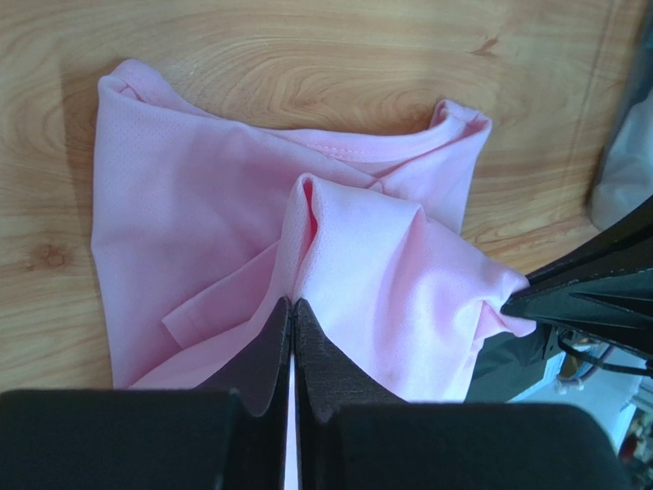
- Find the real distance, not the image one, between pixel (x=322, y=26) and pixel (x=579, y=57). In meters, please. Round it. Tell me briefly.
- A string stretched from pixel (x=322, y=26) to pixel (x=579, y=57) would measure 0.24 m.
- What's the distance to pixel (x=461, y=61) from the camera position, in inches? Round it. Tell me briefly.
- Along the camera's viewing axis, pixel (x=461, y=61) is 10 in out.
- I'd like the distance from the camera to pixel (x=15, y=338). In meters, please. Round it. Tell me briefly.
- The camera is separated from pixel (x=15, y=338) by 0.16 m.
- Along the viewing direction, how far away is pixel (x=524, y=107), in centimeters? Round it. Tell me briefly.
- The range from the camera to pixel (x=524, y=107) is 32 cm.
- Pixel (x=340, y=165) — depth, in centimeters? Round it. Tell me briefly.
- In camera coordinates, pixel (x=340, y=165) has a depth of 22 cm.
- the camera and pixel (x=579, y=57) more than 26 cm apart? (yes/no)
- Yes.
